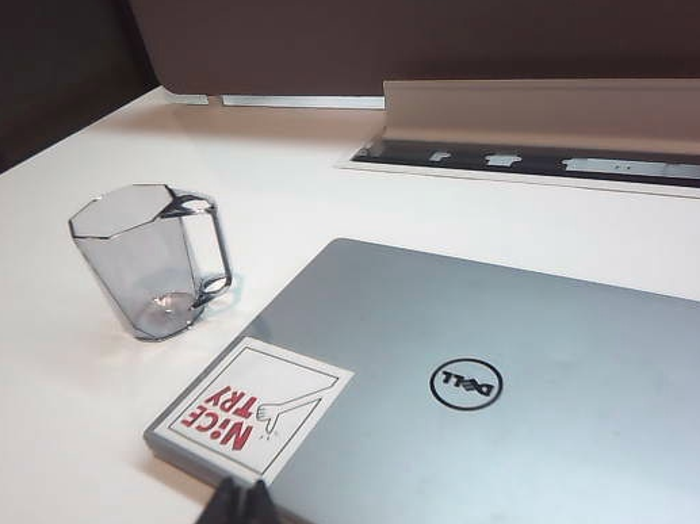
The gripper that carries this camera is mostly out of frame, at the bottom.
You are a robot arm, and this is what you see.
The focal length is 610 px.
Prompt: How much does the wrist need to advance for the fingertips to be even with the laptop at pixel 521,429? A rough figure will do.
Response: 0.17 m.

Prompt: distance from fingertips to the cup? A rough figure will do.
Response: 0.35 m.

Prompt: Which direction and how far sideways to align the fingertips with the handle? A rough figure will do.
Response: Left by 0.09 m.

Prompt: How much more must the gripper move forward for its fingers to be level with the handle? A rough figure will do.
Response: 0.35 m.

Prompt: Determine the left-right offset of the laptop at pixel 521,429 from the fingertips. A rough figure will do.
Response: Right by 0.12 m.

